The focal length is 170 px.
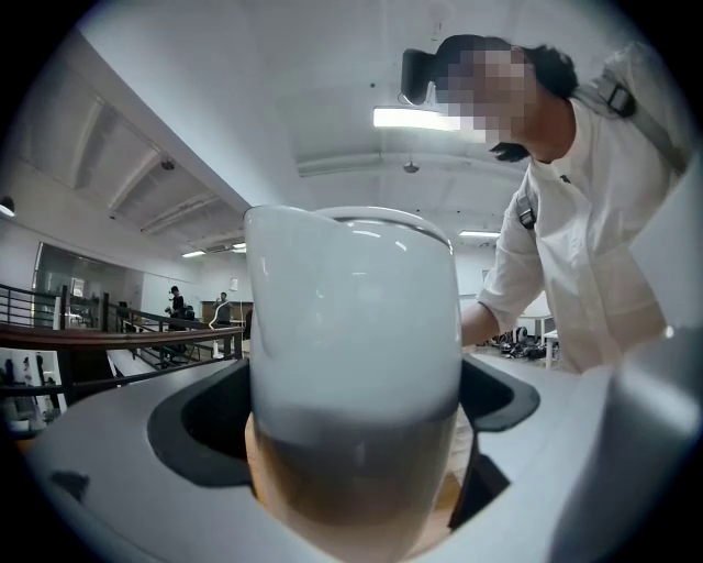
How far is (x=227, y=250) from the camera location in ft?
13.790

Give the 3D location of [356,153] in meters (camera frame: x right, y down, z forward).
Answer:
(0.028, -2.171, 2.401)

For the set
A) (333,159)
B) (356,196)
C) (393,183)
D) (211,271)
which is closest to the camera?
(333,159)

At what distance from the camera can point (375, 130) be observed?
196.8 centimetres

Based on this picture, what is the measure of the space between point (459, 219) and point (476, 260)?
1.859 metres

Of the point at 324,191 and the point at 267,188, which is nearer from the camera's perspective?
the point at 267,188

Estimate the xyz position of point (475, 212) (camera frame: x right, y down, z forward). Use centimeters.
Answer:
(325.7, -186.7, 373.5)

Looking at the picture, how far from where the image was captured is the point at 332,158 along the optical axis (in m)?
2.389

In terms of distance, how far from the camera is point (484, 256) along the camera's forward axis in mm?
5015

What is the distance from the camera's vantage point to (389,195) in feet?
11.067

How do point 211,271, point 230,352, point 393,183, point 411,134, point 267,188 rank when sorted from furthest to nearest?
point 211,271 > point 393,183 > point 411,134 > point 267,188 > point 230,352

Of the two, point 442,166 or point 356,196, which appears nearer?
point 442,166

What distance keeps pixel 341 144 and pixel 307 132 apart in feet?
1.862

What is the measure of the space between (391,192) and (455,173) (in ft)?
4.430

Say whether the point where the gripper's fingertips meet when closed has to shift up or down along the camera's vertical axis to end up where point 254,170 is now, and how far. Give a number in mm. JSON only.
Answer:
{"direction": "up", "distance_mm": 1246}

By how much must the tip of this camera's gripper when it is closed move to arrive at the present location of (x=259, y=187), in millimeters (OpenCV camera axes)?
(-1069, -1106, 1453)

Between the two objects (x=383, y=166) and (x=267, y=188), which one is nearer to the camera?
(x=267, y=188)

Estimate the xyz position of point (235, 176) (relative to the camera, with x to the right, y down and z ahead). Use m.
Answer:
(-1.081, -0.956, 1.167)

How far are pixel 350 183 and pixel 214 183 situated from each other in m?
2.554

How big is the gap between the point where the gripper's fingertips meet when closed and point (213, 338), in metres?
1.452

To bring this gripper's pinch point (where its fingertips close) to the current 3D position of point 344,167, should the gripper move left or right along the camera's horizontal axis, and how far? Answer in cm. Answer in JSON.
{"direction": "left", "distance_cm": 18.8}

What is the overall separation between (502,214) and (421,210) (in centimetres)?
256.0

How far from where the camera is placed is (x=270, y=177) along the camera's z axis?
1.767 m

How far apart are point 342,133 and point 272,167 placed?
118.1cm

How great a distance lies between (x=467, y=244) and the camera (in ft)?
16.664

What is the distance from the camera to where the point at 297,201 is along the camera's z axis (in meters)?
2.597

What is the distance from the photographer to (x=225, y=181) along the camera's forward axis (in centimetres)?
105.5
